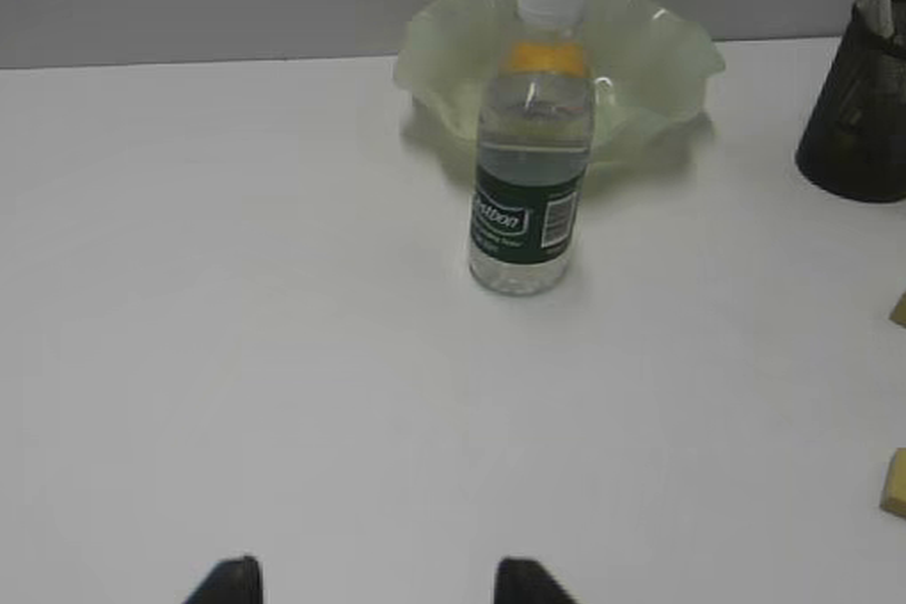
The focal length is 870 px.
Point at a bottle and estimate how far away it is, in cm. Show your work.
Position in the image: (532, 190)
Opposite edges: (477, 138), (590, 148)
Span in pixels = √((590 − 477)² + (148 − 138)²) = 113 px
Actual span ≈ 5.7 cm
Depth = focal length × actual span / span in pixels = 870 × 5.7 / 113 = 43.9 cm
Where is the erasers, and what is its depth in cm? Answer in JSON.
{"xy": [905, 485], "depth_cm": 40.0}
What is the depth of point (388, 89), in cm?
66.1
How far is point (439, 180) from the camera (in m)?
0.58
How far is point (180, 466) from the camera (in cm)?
42.6
